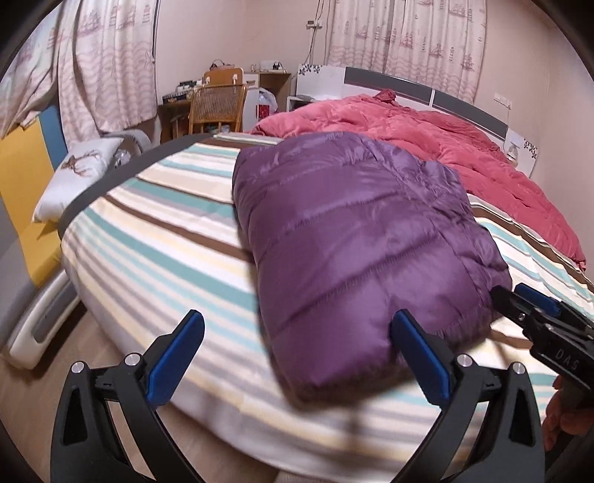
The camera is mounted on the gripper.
striped bed sheet visible? Yes or no?
yes
Estimate depth: the spot at pixel <349, 139>. No need to be exact.
approx. 289 mm
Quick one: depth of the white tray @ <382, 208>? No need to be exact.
no white tray visible
Estimate the real-world distance between the spot at pixel <438, 90> and the spot at pixel <260, 182>. No need to be exact.
approx. 2391 mm
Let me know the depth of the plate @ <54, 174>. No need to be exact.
no plate visible
what's the real distance the spot at pixel <356, 373> to the wicker chair @ <216, 107>
No need to be exact.
approx. 1583 mm
